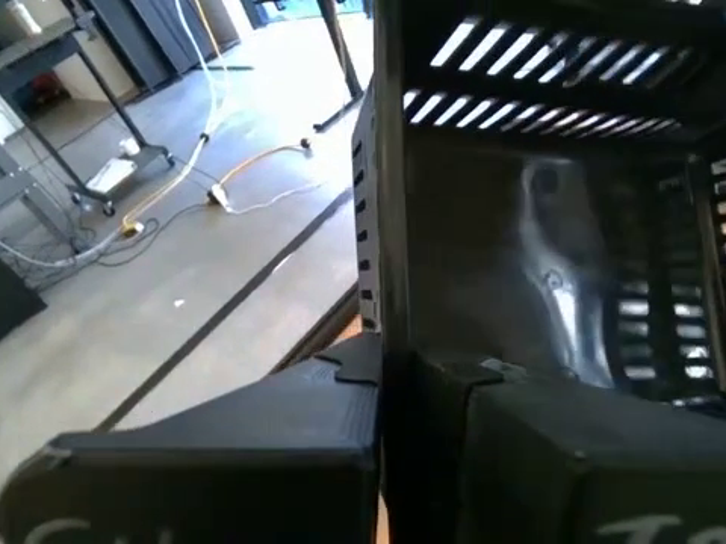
What's the depth of point [327, 210] in this frame?
(1) 1.5 m
(2) 2.6 m
Answer: 2
What's the depth of point [32, 102] in this frame?
(1) 4.5 m
(2) 7.0 m
Answer: 1
What's the depth of point [171, 321] in this frame?
(1) 3.7 m
(2) 5.9 m
(3) 2.3 m
Answer: 3
What's the depth of point [52, 318] in this frame?
(1) 2.6 m
(2) 3.8 m
Answer: 1
What's the depth of point [247, 129] in this frame?
(1) 3.7 m
(2) 2.3 m
(3) 5.9 m
(4) 9.5 m
Answer: 1
What's the depth of point [11, 76] in this frame?
(1) 5.9 m
(2) 3.0 m
Answer: 2
